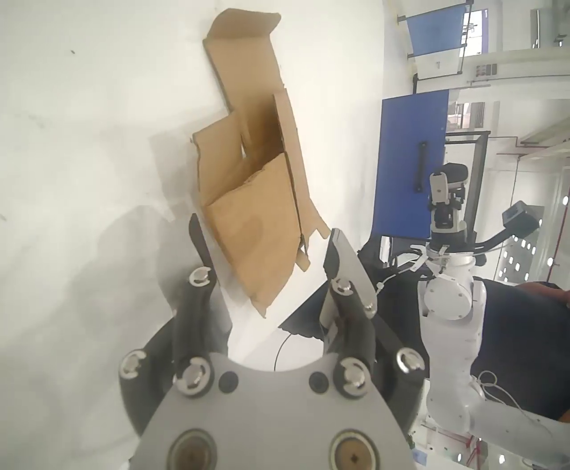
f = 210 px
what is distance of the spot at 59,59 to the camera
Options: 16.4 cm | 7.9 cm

7.9 cm

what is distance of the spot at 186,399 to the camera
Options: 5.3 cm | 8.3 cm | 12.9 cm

5.3 cm

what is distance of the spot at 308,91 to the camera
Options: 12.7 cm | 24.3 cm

24.3 cm

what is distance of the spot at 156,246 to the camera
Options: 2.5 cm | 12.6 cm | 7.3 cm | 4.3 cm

12.6 cm

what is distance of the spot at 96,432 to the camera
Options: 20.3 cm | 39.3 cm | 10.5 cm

10.5 cm

